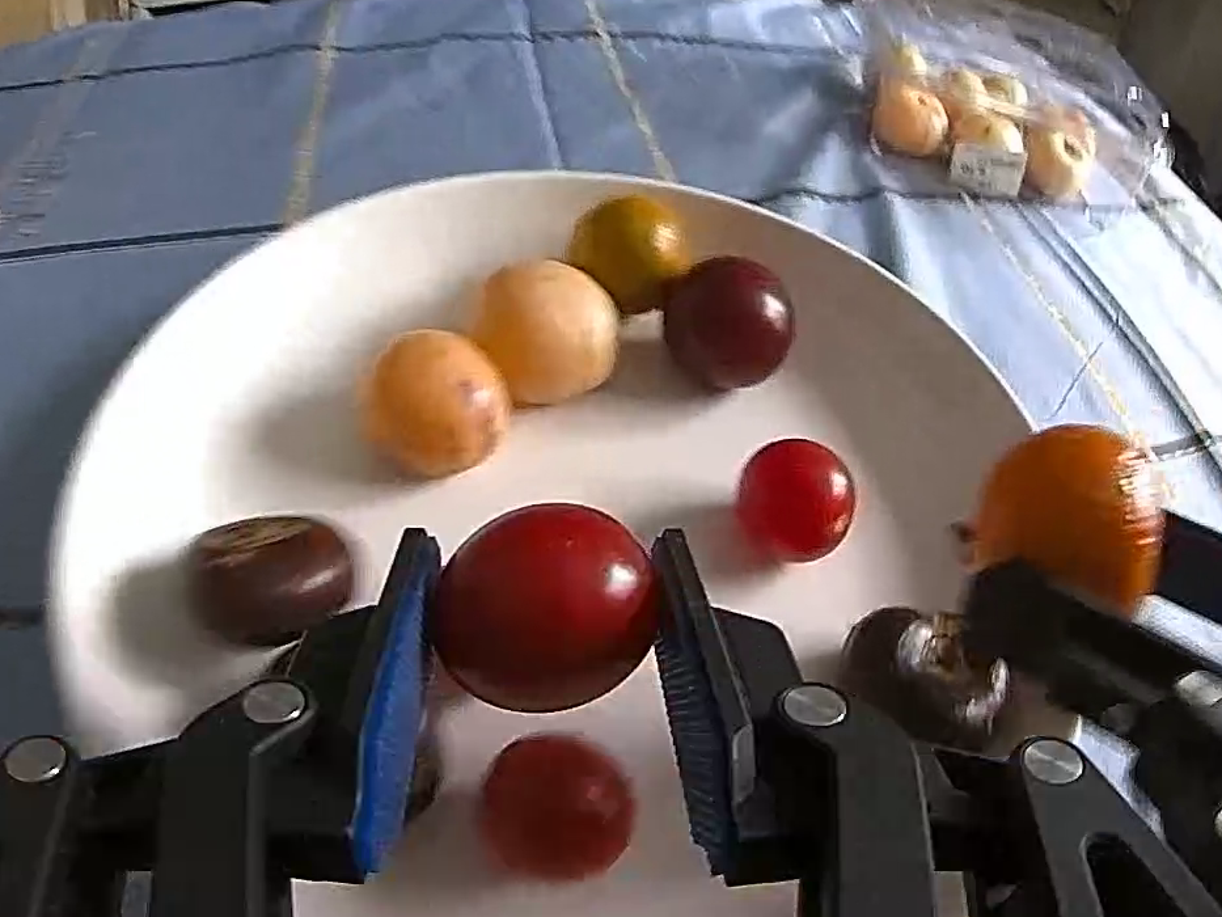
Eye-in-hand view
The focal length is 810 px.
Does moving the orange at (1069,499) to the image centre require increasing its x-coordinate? no
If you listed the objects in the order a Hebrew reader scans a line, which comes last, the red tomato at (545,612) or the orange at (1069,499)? the red tomato
